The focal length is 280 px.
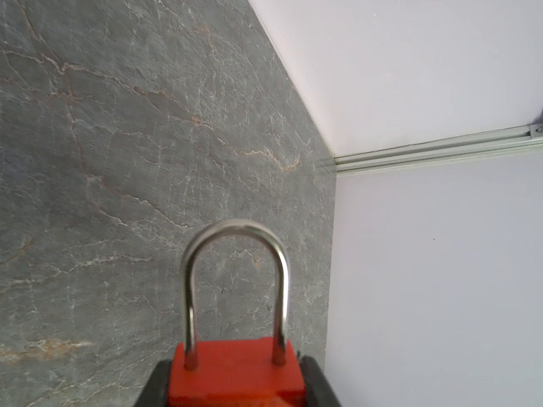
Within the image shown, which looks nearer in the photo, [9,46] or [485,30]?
[9,46]

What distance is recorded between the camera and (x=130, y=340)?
0.19 metres

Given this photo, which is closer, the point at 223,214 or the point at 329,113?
the point at 223,214

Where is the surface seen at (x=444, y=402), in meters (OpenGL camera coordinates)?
(0.297, -0.328, -0.532)

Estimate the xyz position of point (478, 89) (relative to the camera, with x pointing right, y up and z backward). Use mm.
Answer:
(348, 181, -557)

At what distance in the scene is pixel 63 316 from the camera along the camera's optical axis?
154 millimetres

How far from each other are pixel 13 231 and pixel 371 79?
55.7 centimetres

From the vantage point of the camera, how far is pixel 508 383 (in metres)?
0.52

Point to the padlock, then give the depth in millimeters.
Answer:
(236, 387), 73 millimeters

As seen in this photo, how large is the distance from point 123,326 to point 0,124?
0.466ft

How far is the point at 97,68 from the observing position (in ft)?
0.62

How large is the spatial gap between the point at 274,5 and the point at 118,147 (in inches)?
13.40

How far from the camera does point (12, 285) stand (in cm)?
13.3

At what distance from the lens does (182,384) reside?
7.2 cm

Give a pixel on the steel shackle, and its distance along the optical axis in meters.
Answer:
(235,227), 0.089 meters

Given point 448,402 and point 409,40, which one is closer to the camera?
point 409,40

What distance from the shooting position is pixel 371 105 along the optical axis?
59.9cm

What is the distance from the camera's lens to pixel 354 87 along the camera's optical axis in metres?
0.56

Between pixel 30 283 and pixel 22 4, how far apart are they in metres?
0.15
